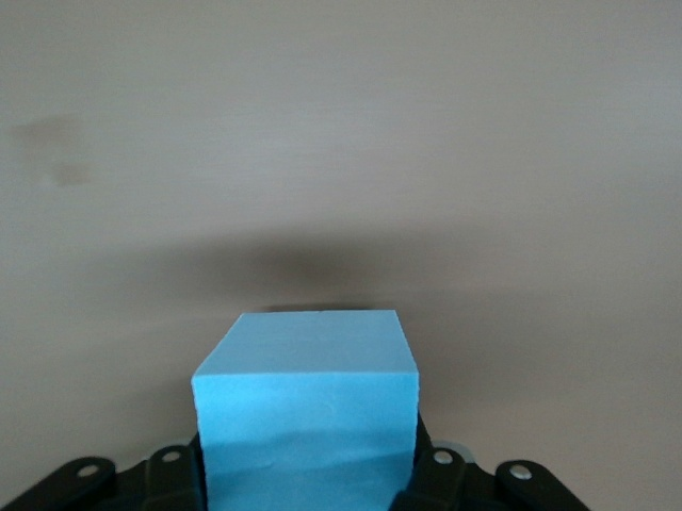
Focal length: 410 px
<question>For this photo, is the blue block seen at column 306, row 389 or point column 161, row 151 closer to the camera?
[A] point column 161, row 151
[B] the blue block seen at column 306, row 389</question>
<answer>B</answer>
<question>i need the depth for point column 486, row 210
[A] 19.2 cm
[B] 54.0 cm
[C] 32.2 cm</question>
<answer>A</answer>
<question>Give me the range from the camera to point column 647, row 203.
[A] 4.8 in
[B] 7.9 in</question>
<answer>B</answer>
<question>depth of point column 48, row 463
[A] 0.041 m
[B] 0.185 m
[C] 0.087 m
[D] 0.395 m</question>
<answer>B</answer>
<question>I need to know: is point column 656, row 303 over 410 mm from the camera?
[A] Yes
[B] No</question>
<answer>B</answer>
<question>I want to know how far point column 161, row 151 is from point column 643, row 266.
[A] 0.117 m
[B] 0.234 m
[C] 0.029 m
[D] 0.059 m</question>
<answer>B</answer>
